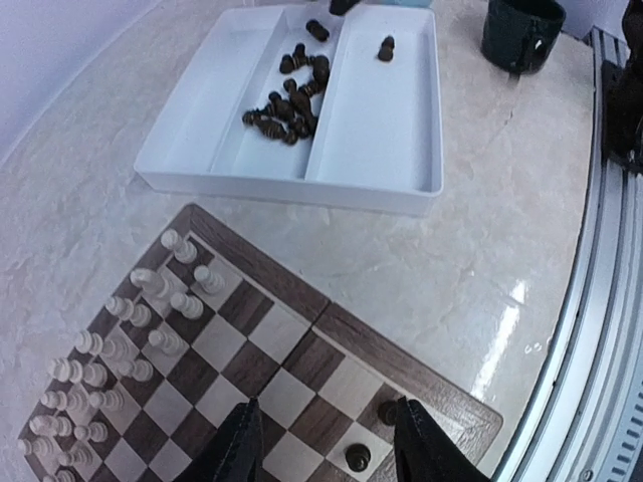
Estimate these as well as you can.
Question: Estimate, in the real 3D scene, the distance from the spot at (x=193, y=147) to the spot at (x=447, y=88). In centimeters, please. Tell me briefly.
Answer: The real-world distance between the spot at (x=193, y=147) and the spot at (x=447, y=88) is approximately 26.9 cm.

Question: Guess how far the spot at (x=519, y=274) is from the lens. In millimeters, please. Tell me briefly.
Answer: The estimated depth of the spot at (x=519, y=274) from the camera is 250 mm.

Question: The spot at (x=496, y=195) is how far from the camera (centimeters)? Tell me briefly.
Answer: The camera is separated from the spot at (x=496, y=195) by 28.0 cm.

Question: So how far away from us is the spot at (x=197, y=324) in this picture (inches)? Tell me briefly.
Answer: The distance between the lens and the spot at (x=197, y=324) is 9.2 in.

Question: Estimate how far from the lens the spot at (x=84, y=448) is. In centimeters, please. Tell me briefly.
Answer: The spot at (x=84, y=448) is at a depth of 19.9 cm.

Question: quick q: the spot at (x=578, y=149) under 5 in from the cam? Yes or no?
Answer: no

